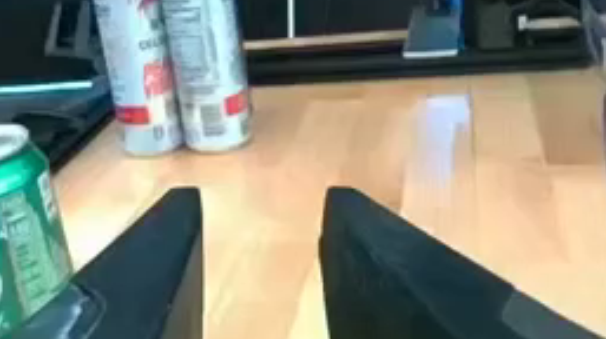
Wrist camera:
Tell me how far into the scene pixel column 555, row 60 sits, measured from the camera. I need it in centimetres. 72.8 cm
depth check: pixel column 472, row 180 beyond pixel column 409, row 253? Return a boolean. true
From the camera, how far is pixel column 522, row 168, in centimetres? 55.6 cm
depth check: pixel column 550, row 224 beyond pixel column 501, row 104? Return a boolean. false
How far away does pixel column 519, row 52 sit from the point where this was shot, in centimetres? 73.4 cm
